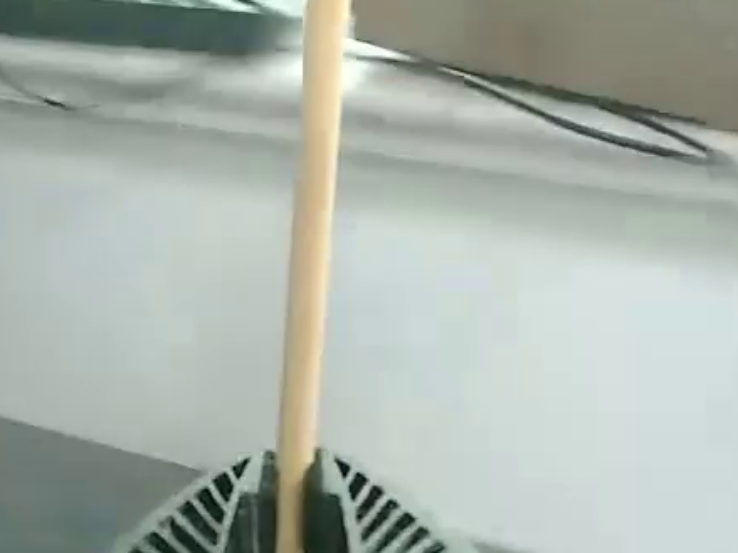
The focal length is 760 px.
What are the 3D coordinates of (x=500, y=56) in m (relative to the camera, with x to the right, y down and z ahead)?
(0.050, -0.085, 0.300)

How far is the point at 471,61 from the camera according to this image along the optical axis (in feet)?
1.003

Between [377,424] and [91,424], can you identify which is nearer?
[377,424]

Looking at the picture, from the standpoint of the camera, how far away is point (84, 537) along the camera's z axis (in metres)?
0.444

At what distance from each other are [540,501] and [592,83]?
24.4 centimetres

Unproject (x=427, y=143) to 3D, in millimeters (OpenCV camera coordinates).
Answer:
(24, -55, 317)

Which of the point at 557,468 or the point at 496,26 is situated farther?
the point at 557,468

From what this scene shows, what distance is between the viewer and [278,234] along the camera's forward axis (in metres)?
0.393

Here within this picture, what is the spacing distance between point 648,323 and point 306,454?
0.270m

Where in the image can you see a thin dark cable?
(567, 120)

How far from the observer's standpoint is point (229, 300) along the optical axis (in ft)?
1.397

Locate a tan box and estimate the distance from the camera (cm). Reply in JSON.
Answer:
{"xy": [584, 17], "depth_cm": 27.9}

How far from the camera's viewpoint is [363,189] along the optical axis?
363mm

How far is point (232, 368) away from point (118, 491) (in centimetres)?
11.8

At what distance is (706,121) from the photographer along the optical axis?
0.913ft

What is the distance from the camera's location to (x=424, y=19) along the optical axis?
30.7 centimetres

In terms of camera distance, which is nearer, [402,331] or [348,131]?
[348,131]

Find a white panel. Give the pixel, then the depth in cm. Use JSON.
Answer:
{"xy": [597, 385], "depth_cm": 38.1}

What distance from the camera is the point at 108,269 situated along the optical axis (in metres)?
0.442

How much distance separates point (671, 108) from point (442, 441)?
224 millimetres
